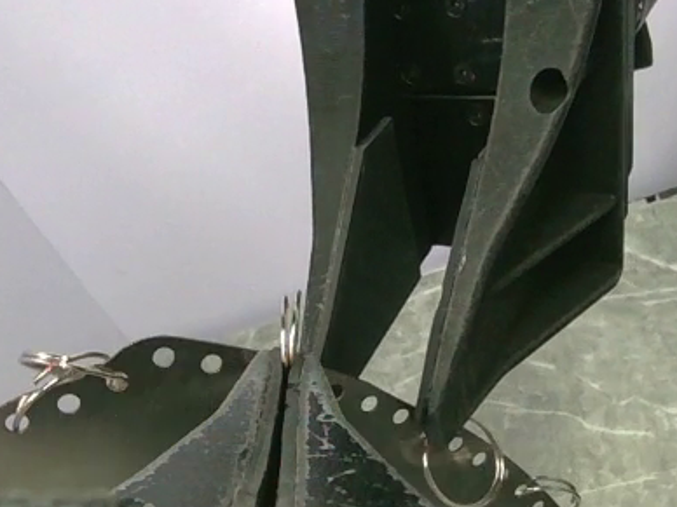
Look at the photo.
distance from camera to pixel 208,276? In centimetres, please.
I'd say 90.5 cm.
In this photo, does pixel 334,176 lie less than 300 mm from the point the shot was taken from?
yes
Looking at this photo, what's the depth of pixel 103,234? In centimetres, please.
Close to 90.3 cm.
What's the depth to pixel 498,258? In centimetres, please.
Depth: 16.4 cm.
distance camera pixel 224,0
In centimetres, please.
It's 72.0 cm away.
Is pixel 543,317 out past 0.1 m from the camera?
yes
